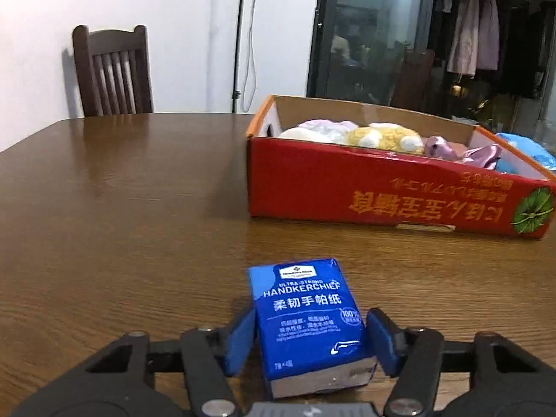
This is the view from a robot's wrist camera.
Measure the width of the blue tissue pack at pixel (314, 338) from the image. Reply in plain English.
Answer:
About 46 mm.
Compute the depth of the orange-rimmed cardboard box in camera coordinates. Reply in plain English.
Answer:
Looks like 247 mm.
Can you estimate how far the orange-rimmed cardboard box at pixel (304, 181) is from the blue tissue pack at pixel (314, 338)? Reply in plain English.
Answer:
My estimate is 145 mm.
Estimate depth: the blue tissue pack at pixel (314, 338). Reply in plain English.
Answer:
Around 129 mm.
